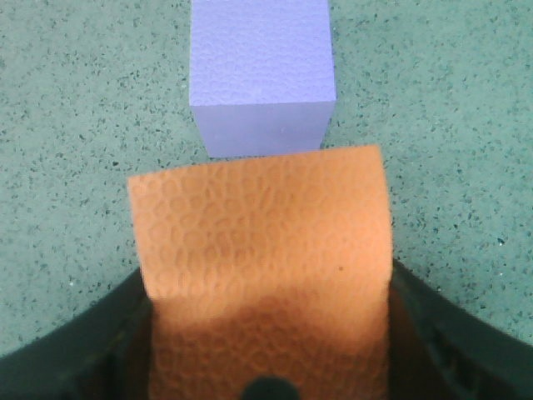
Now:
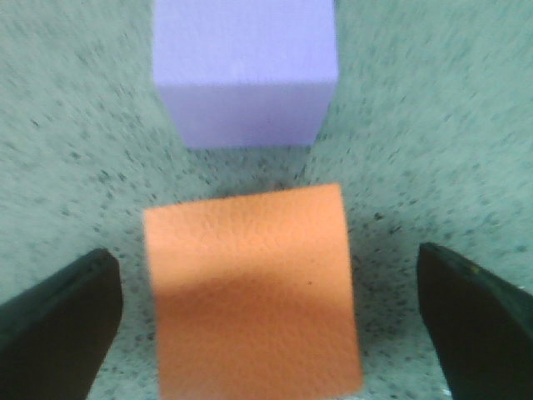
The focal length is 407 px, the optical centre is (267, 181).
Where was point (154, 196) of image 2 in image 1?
hidden
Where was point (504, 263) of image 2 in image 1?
[486, 253]
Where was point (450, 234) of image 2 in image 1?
[437, 228]
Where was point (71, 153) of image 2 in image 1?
[112, 162]
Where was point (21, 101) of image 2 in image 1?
[70, 119]
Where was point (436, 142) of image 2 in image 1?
[424, 150]
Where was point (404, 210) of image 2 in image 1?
[397, 208]
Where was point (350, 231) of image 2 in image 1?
hidden
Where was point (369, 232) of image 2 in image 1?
hidden
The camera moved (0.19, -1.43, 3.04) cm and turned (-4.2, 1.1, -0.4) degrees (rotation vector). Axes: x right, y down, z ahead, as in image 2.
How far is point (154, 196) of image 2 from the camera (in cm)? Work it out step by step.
Same point in image 1: hidden, so can't triangulate
Depth by eye ≈ 18.4 cm
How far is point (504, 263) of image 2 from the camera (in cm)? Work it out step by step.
Same point in image 1: (486, 253)
Lens distortion: small
Without the rotation = (486, 253) rotated by (4.2, -1.1, 0.4) degrees = (473, 223)
Parallax in y = 223 − 263 = -40 px
Pixels from centre = 223 − 181 = 42 px
Depth = (focal length × move down − pixels from centre × move ahead) / parallax = (407 × (-1.43) − 42 × 3.04) / (-40) = (-582.01 − 127.68) / (-40) = -709.69 / (-40) = 17.7 cm
